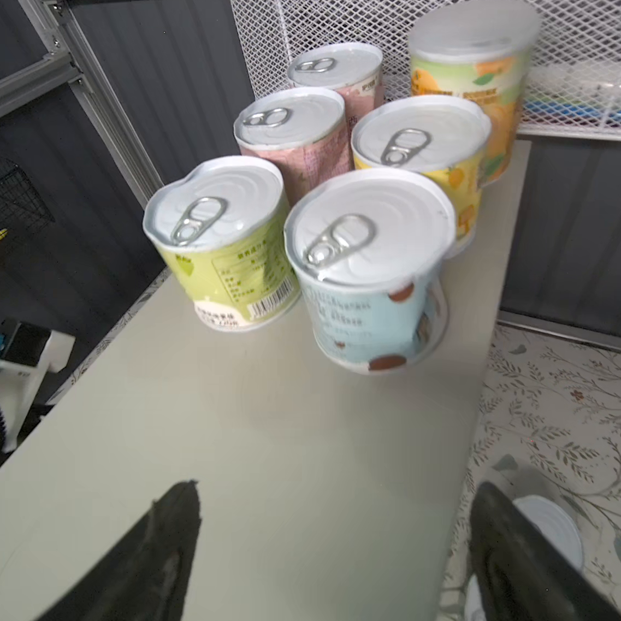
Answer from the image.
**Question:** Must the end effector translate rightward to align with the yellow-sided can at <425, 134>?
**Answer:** yes

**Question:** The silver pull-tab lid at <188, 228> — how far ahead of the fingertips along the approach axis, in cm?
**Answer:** 11.7cm ahead.

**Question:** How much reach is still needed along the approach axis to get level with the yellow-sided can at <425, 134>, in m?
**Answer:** Estimated 0.152m.

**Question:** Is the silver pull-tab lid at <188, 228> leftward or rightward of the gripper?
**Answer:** Left, no doubt.

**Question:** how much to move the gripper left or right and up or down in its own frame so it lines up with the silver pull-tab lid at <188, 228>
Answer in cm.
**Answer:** The gripper should go 7.1cm to the left and 3.2cm up.

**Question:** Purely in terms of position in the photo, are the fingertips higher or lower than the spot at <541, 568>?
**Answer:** The fingertips are higher in the photo.

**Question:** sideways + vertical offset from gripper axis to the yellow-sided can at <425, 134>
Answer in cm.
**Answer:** The in-plane displacement from the gripper axis to the yellow-sided can at <425, 134> amounts to 5.2cm to the right and 7.0cm up.

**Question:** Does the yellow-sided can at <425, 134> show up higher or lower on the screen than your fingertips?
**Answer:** The yellow-sided can at <425, 134> is higher in the picture.

